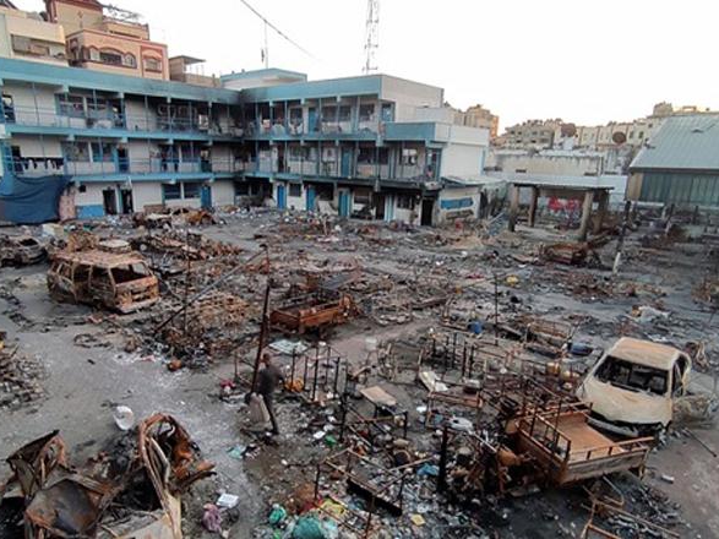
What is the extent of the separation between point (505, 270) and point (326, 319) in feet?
36.4

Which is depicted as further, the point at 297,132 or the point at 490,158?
the point at 490,158

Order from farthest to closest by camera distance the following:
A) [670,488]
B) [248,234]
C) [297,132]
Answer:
[297,132], [248,234], [670,488]

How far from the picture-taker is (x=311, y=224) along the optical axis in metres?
29.5

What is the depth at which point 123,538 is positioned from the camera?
4.56 meters

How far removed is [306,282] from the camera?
15.0m

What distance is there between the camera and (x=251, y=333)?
40.5 ft

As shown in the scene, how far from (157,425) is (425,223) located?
2689 cm

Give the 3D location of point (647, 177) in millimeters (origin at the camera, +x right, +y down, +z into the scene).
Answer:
(13240, -4256, 20859)

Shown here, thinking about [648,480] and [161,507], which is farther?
[648,480]

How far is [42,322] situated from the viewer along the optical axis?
1272cm

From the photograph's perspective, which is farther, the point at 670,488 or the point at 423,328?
the point at 423,328

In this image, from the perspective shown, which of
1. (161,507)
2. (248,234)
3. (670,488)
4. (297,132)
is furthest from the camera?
(297,132)

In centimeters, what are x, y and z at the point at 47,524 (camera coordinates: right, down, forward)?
(-333, 273, 479)

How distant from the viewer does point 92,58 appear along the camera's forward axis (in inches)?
1449

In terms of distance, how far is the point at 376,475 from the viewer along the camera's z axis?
6951mm

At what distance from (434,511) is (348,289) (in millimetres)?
10096

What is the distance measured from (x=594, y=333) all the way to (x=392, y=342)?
6194 millimetres

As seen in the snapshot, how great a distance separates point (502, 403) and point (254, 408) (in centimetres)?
425

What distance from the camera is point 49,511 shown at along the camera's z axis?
5.04 m

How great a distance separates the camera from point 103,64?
122ft

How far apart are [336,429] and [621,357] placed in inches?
223

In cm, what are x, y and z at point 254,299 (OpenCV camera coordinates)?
(-353, 100, 1507)
